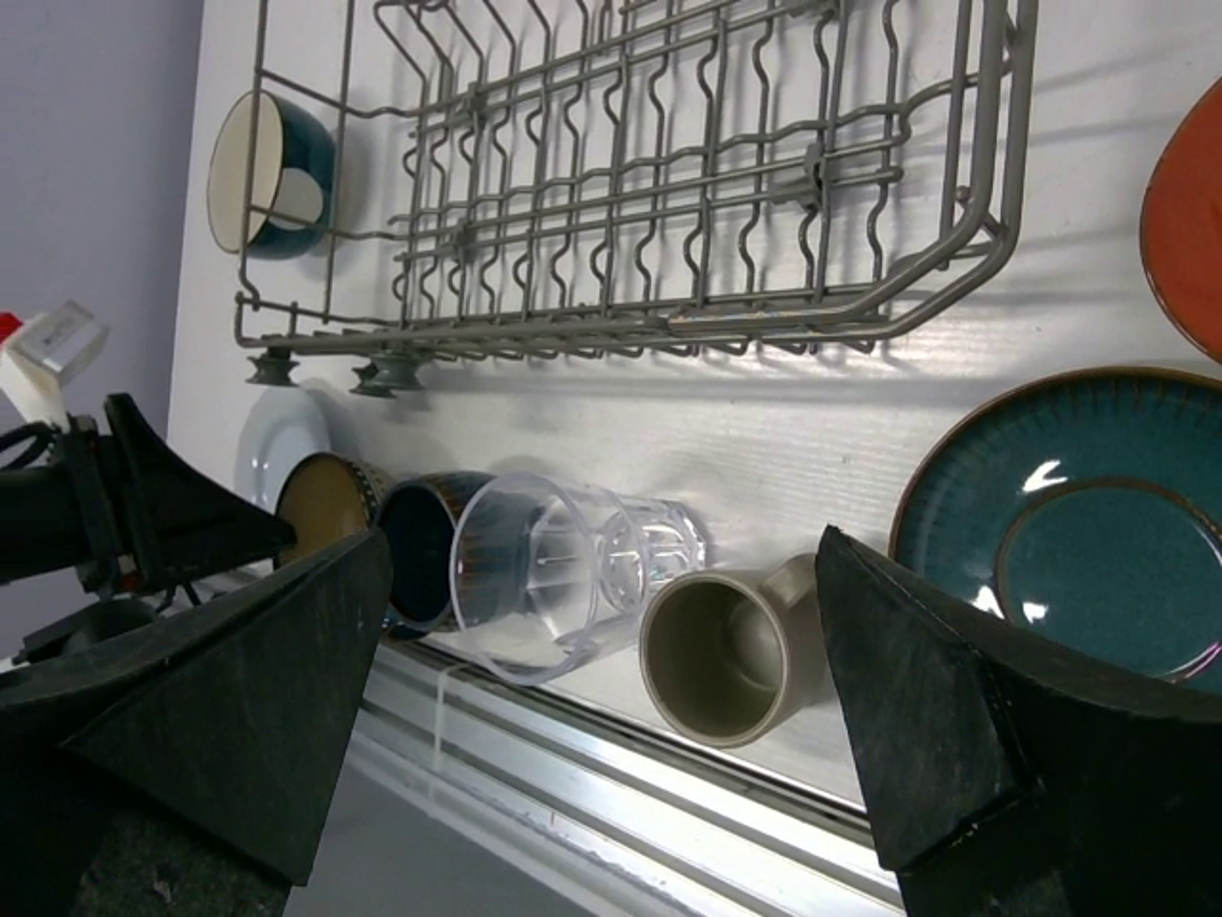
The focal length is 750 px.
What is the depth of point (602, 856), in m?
0.376
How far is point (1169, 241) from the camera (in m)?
0.230
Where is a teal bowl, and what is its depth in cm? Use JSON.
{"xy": [1062, 511], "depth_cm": 25.5}
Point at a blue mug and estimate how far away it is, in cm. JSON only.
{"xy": [294, 148], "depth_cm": 49.8}
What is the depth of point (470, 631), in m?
0.319
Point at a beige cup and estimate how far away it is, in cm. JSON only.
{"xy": [732, 639], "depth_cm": 32.7}
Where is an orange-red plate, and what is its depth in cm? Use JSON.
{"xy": [1180, 211], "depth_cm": 22.9}
